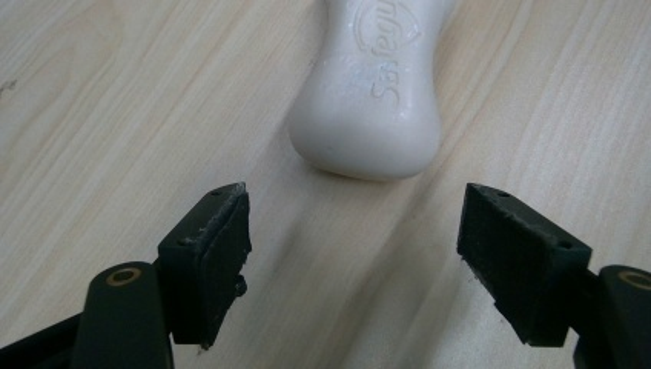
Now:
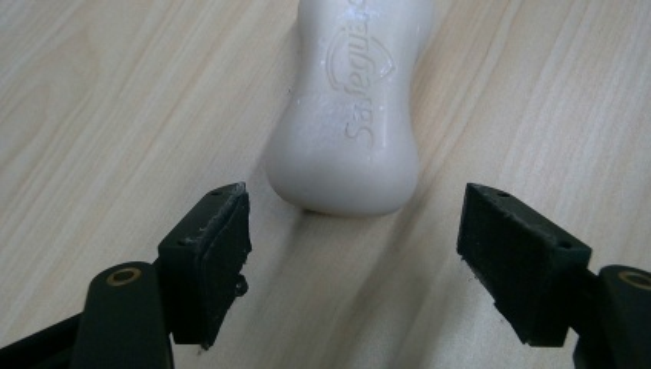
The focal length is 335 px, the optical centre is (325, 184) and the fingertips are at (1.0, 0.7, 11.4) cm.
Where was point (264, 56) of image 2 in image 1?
[288, 25]
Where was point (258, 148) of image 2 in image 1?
[279, 114]
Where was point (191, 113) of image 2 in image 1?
[213, 78]
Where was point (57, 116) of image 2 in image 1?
[81, 77]
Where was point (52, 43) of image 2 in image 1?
[79, 7]
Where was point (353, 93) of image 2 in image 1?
[380, 55]
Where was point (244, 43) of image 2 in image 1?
[268, 13]
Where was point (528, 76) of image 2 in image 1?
[550, 52]
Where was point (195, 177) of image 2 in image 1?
[215, 142]
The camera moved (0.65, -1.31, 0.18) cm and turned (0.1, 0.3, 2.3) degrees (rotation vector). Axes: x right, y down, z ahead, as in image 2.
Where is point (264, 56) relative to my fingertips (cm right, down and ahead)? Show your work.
Match in image 1: (288, 25)
Lens distortion: small
Corrected for the turn = (288, 25) rotated by (-0.1, -0.3, -2.3) degrees = (280, 27)
Disparity in y = 27 - 56 = -29 px
Pixels from centre = 27 - 184 = -157 px
Depth = (focal length × move down - pixels from centre × move ahead) / disparity = (335 × (-1.31) - (-157) × 0.18) / (-29) = (-438.85 - (-28.26)) / (-29) = -410.59 / (-29) = 14.2 cm
Right of the camera = (x - centre x) × depth / focal length = (264 - 325) × 14.2 / 335 = -2.6 cm
Down from the camera = (y - centre y) × depth / focal length = (56 - 184) × 14.2 / 335 = -5.4 cm
Offset = (right, down, depth) - fingertips = (-2.6, -5.4, 14.2) - (1.0, 0.7, 11.4) = (-3.6, -6.1, 2.8) cm
Would closing now pinch that exact spot? no
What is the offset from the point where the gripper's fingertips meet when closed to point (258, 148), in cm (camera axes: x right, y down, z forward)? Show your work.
Match in image 1: (279, 114)
Lens distortion: small
Corrected for the turn = (279, 114) rotated by (-0.1, -0.3, -2.3) degrees = (274, 116)
Disparity in y = 116 - 148 = -32 px
Pixels from centre = 116 - 184 = -68 px
Depth = (focal length × move down - pixels from centre × move ahead) / disparity = (335 × (-1.31) - (-68) × 0.18) / (-32) = (-438.85 - (-12.24)) / (-32) = -426.61 / (-32) = 13.3 cm
Right of the camera = (x - centre x) × depth / focal length = (258 - 325) × 13.3 / 335 = -2.7 cm
Down from the camera = (y - centre y) × depth / focal length = (148 - 184) × 13.3 / 335 = -1.4 cm
Offset = (right, down, depth) - fingertips = (-2.7, -1.4, 13.3) - (1.0, 0.7, 11.4) = (-3.7, -2.1, 1.9) cm
Would closing now pinch that exact spot? no
